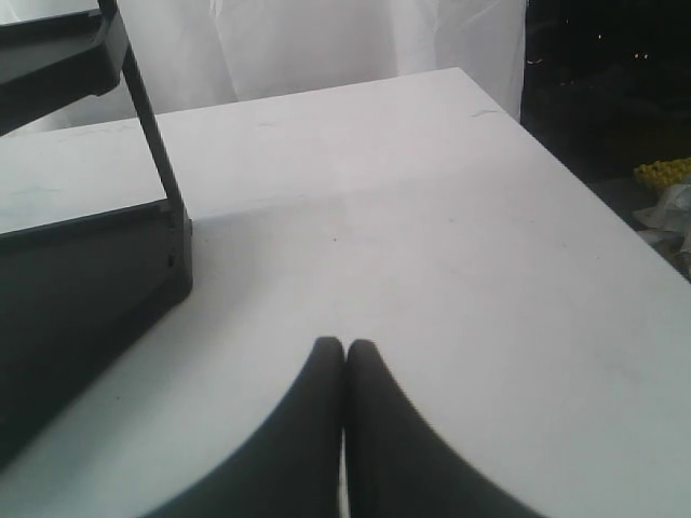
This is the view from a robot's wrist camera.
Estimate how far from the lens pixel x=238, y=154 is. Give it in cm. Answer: Approx. 58.5 cm
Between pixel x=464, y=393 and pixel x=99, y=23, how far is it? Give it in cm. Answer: Approx. 31.5 cm
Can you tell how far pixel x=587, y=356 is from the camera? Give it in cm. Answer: Approx. 31.1 cm
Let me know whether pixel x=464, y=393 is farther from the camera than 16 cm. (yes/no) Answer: Yes
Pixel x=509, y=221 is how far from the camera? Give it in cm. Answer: Approx. 42.4 cm
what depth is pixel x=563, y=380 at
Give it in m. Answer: Approx. 0.301 m
